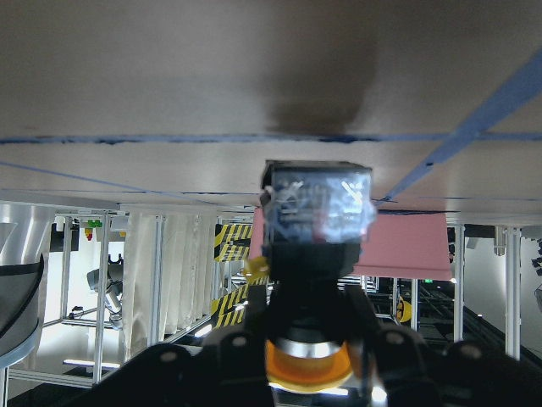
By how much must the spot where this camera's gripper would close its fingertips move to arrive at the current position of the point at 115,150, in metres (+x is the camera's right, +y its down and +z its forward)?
(-0.084, -0.062, 0.019)

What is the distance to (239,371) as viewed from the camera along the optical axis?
0.289 ft

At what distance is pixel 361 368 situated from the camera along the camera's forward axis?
0.120 meters

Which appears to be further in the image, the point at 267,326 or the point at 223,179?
the point at 223,179

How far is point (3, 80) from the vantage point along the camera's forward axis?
9.5 centimetres

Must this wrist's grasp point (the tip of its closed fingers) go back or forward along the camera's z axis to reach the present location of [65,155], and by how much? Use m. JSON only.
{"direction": "forward", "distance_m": 0.039}

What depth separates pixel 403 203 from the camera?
17.91 inches

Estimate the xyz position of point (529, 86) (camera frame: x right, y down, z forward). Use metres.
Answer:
(0.055, -0.025, 0.086)

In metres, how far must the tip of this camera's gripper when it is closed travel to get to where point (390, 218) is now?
0.483

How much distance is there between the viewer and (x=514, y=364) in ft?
0.316

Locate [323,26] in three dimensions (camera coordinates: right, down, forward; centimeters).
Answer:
(0.8, -2.9, 6.5)

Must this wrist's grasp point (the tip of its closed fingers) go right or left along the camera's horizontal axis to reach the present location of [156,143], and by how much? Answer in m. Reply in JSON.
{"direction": "left", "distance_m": 0.061}

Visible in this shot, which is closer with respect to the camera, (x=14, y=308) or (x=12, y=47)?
(x=12, y=47)

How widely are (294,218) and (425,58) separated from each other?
2.76 inches

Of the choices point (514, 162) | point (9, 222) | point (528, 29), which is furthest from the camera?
point (9, 222)

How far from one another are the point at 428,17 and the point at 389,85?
1.14 inches

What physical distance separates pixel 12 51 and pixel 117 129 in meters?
0.063

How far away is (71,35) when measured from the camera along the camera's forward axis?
71mm

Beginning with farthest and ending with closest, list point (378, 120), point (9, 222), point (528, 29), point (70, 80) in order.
point (9, 222) > point (378, 120) > point (70, 80) > point (528, 29)

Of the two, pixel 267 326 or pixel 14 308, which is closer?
pixel 267 326

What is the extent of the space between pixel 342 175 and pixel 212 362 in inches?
2.68

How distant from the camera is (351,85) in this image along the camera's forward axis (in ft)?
0.295

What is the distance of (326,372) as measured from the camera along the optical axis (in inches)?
5.74

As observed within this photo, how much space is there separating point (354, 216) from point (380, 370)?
0.054 m

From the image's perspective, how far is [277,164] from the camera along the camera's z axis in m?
0.129

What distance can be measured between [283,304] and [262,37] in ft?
0.323

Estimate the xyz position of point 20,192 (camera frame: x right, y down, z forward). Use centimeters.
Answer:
(-30.5, -1.1, 46.8)
